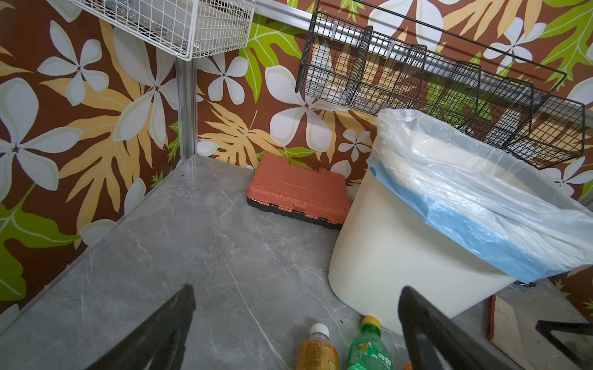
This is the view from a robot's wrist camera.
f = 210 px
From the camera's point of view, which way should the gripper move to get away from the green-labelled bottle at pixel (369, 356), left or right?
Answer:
left
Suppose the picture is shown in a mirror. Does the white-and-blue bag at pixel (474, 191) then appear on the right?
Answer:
no
